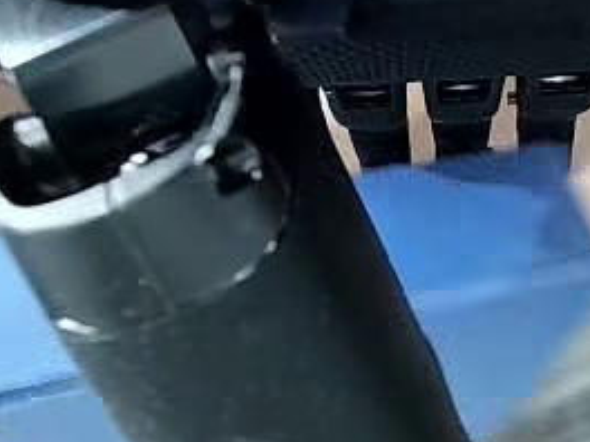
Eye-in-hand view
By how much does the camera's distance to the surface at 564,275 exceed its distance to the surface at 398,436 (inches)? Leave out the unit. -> 2.0
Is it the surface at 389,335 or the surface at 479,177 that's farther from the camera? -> surface at 479,177
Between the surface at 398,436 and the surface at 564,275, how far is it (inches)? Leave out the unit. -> 2.5
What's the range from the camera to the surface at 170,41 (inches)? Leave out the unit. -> 2.2
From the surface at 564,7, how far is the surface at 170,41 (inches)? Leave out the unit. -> 1.4
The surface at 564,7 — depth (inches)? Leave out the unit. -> 2.4
